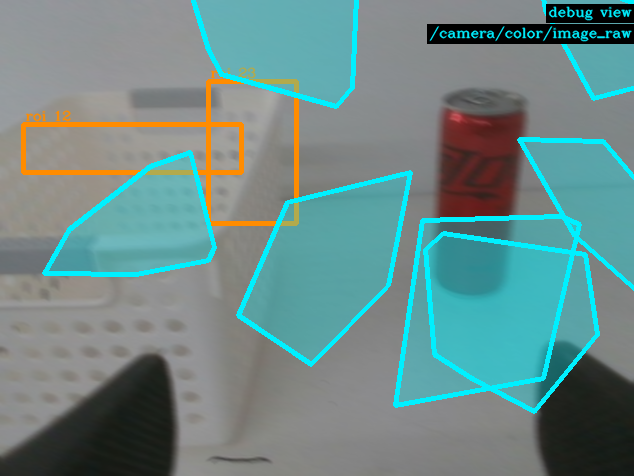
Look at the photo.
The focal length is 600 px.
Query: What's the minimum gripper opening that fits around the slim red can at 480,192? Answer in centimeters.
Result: About 5.4 centimetres, judging by the image.
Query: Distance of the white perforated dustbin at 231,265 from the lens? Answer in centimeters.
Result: Roughly 30.8 centimetres.
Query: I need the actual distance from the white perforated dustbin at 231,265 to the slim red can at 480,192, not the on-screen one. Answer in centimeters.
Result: The distance is about 18.7 centimetres.
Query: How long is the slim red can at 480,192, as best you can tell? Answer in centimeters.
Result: About 15.3 centimetres.
